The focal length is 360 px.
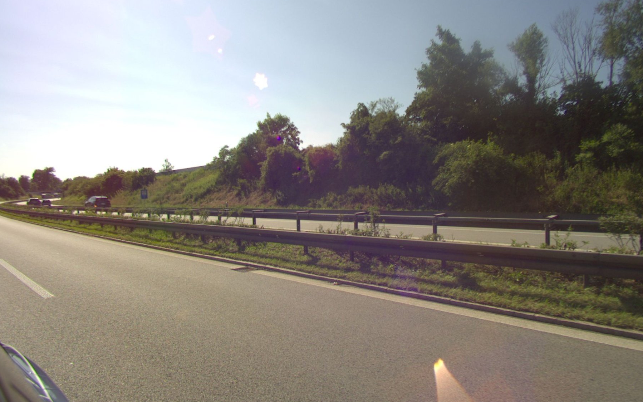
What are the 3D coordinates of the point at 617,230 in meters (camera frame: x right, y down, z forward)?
(4.42, 0.43, 5.39)

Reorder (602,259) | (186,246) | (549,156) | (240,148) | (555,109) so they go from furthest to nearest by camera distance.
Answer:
(240,148)
(555,109)
(549,156)
(186,246)
(602,259)

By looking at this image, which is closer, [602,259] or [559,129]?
[602,259]

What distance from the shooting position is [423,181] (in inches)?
1021

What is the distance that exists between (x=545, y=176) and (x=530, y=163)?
7.46 ft

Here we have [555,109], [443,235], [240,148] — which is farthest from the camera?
[240,148]

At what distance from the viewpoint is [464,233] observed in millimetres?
10693

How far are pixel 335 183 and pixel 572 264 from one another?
1112 inches

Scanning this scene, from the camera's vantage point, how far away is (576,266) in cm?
473

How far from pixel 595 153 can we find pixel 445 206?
850 centimetres

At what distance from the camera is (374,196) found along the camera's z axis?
27.0m

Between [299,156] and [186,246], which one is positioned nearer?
[186,246]

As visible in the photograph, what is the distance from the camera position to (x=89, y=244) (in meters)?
13.8

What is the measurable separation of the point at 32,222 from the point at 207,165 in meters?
23.1

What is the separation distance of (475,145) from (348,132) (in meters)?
10.2

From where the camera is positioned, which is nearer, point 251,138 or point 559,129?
point 559,129

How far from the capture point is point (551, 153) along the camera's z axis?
74.6ft

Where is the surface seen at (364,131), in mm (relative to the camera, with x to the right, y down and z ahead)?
(3630, -5737, 30136)

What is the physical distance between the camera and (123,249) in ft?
39.1

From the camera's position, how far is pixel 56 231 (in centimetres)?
2081

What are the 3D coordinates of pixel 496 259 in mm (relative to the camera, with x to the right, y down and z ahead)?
(2598, 833, 5323)

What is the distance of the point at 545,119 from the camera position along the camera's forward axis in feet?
78.7

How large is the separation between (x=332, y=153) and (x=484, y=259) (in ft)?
95.2
